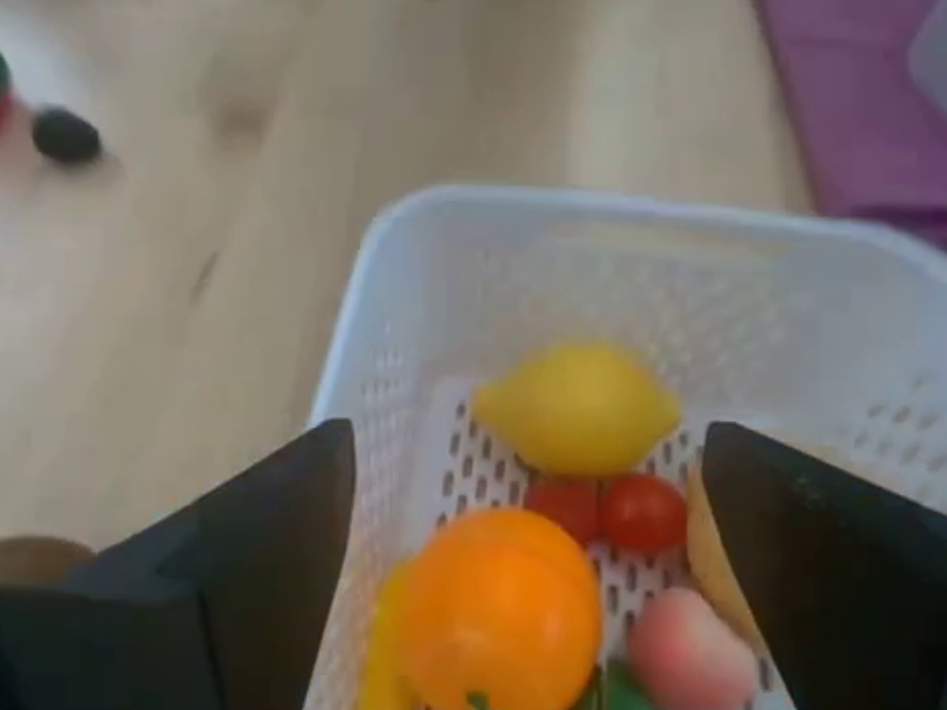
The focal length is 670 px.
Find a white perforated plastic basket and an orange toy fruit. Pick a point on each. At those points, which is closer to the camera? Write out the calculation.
White perforated plastic basket: at (810, 324), depth: about 19.4 cm
Orange toy fruit: at (502, 612), depth: about 15.9 cm
Comparison: 15.9 < 19.4
Answer: orange toy fruit
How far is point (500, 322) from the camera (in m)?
0.212
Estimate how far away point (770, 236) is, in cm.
17.6
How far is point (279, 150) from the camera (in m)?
0.311
